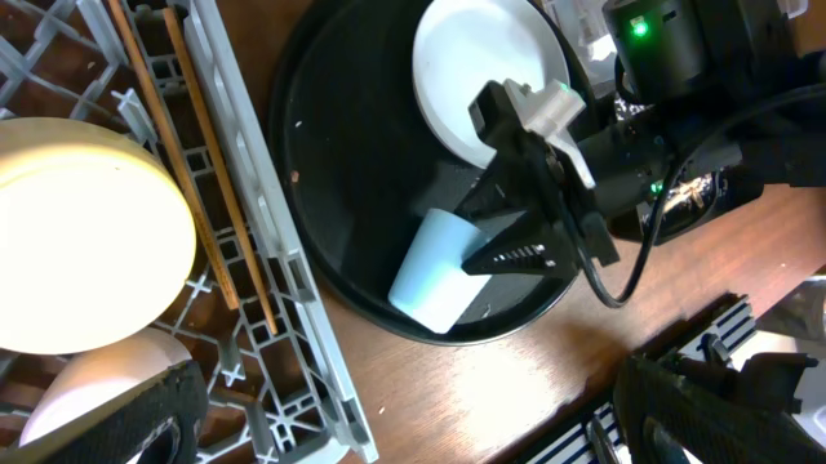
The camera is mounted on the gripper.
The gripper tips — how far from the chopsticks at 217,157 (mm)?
My estimate: 261 millimetres.
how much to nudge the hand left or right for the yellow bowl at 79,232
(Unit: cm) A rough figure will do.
15 centimetres left, more or less.
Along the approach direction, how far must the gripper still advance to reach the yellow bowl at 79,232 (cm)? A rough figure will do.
Roughly 10 centimetres.
